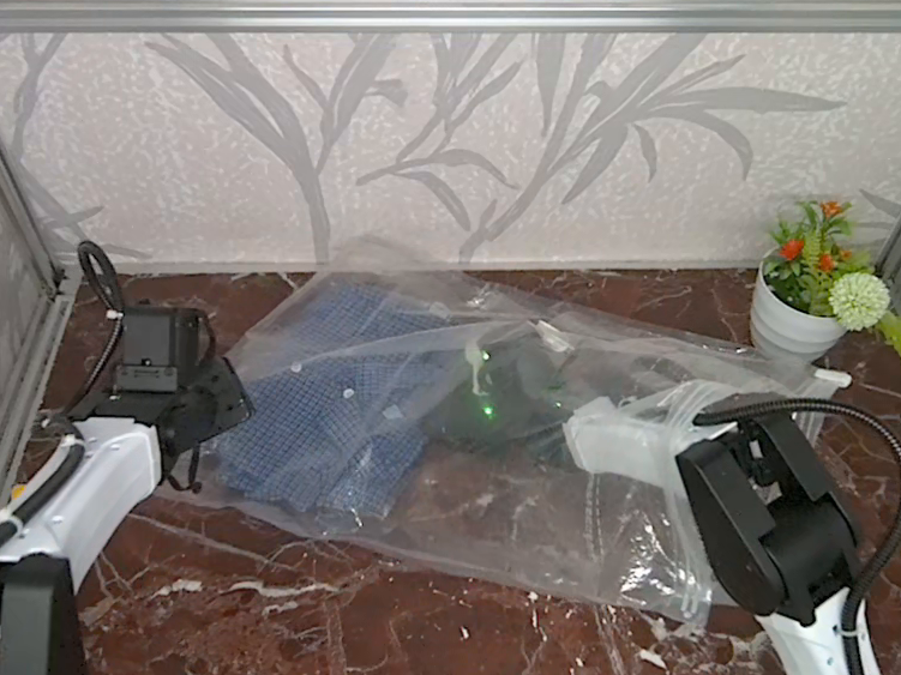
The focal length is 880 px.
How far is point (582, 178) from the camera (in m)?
1.160
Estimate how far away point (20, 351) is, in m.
1.207
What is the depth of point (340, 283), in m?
1.194
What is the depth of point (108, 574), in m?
0.944
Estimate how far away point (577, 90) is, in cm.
106.0
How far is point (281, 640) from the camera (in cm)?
90.2
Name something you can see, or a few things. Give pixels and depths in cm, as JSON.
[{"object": "potted flower plant", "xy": [811, 290], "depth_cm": 103.1}]
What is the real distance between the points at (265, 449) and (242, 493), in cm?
5.5
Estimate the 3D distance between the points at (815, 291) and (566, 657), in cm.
50.8
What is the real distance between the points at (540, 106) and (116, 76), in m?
0.504
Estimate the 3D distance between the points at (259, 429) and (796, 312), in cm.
63.8
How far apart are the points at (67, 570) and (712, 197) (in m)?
0.971
